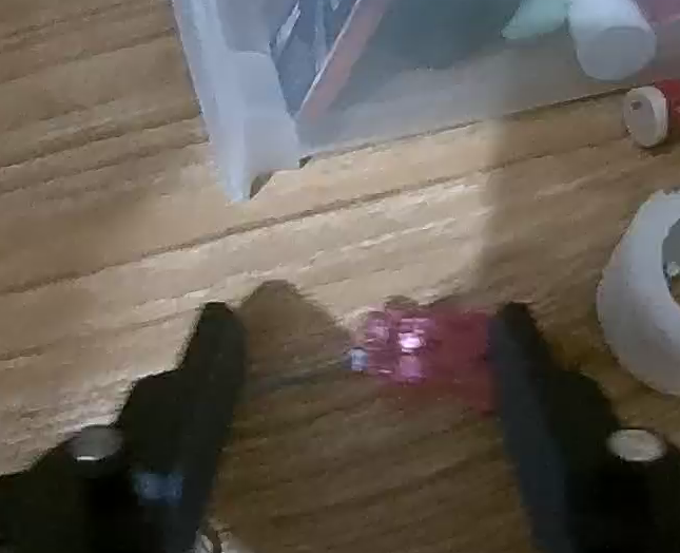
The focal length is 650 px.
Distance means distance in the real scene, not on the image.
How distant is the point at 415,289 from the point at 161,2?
12.1 centimetres

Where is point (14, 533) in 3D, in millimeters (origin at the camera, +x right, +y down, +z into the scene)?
(-38, 32, 65)

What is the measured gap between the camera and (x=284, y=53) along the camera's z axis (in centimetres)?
11.5

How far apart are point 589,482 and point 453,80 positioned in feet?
0.312

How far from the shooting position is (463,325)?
12.6 centimetres

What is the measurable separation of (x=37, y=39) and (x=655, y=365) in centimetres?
19.2

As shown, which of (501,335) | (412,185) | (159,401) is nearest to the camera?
(159,401)

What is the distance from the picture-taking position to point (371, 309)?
0.136m

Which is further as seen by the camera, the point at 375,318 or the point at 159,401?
the point at 375,318

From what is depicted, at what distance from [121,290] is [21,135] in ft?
0.196

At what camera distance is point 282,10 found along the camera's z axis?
10.5 cm

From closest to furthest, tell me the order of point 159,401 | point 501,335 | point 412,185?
1. point 159,401
2. point 501,335
3. point 412,185

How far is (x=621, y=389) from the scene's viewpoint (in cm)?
12.6

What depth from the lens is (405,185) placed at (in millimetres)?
151

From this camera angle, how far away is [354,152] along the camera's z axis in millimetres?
155

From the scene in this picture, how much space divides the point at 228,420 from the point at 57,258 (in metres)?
0.069

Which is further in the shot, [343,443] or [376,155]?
[376,155]

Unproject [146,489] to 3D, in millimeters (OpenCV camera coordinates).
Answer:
(-24, 28, 77)

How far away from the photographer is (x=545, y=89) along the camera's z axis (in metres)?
0.151

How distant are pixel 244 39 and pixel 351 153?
2.07 inches

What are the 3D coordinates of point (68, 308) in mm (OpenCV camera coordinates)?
(-61, 9, 138)

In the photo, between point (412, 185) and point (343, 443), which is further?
point (412, 185)

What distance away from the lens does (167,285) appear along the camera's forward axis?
140 millimetres
